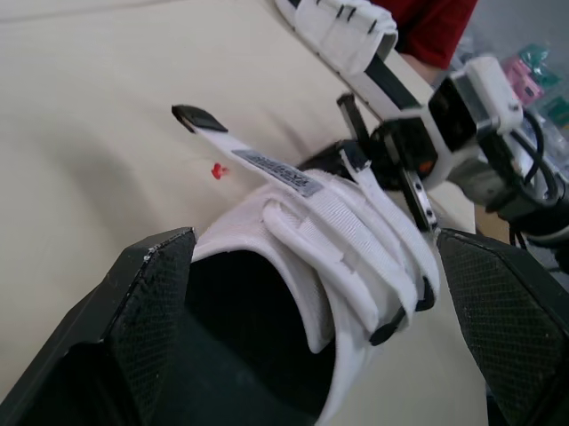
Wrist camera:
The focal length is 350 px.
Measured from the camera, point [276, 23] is 38.8 cm away.
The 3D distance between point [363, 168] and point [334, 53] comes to 27.3 cm.
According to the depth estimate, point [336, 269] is 12.6 cm from the camera.
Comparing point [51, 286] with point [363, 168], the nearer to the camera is point [51, 286].
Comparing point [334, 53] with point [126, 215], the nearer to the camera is point [126, 215].
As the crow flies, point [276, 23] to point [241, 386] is 37.6 cm.
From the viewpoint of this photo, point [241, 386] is 14.0 cm away.
